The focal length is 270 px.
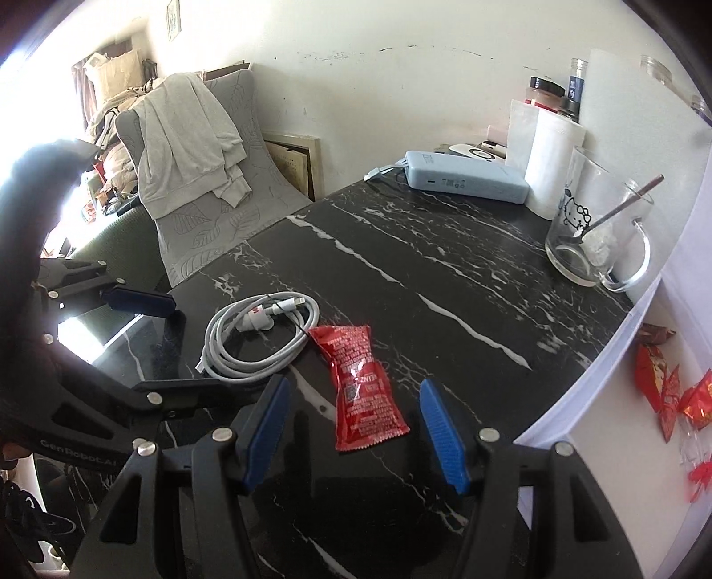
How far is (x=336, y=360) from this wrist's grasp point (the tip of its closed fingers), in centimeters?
2.2

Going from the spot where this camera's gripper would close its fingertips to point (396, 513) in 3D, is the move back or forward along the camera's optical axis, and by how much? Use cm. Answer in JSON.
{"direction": "back", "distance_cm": 2.7}

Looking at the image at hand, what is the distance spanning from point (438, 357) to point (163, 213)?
762 millimetres

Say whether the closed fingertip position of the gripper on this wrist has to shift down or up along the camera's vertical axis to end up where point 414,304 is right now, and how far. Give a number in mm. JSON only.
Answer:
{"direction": "up", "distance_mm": 39}

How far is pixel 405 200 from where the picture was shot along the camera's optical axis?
0.27 meters

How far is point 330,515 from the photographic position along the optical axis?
0.334 feet

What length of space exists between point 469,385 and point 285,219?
8.54 inches

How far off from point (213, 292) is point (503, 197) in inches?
12.61

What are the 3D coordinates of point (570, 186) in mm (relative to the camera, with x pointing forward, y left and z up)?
(156, -179, 101)

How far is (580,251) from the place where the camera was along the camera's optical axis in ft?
0.56

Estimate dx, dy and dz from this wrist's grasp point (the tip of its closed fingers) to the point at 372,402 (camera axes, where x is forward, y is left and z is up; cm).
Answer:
(0.1, -0.8, -1.0)

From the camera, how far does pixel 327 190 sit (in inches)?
32.10

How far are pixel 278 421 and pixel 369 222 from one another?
0.20 m

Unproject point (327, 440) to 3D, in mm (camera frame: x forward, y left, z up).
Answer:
(127, 13, -66)

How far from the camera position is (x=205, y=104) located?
533 millimetres

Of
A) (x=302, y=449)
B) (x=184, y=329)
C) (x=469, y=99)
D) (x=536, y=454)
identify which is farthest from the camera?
(x=469, y=99)

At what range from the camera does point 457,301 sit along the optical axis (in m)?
0.18

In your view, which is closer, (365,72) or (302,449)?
(302,449)

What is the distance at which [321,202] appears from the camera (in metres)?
0.27

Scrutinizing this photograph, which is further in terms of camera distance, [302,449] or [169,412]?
[302,449]

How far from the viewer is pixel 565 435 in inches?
2.62

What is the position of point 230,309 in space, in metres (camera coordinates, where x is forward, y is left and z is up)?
(0.163, 0.079, -0.001)

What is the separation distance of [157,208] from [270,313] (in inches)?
26.42

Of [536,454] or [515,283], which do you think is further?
[515,283]

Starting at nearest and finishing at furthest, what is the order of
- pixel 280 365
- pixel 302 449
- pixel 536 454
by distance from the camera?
pixel 536 454, pixel 302 449, pixel 280 365

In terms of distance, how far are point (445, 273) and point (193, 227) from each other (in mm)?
702

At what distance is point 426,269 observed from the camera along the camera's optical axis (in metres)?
0.20
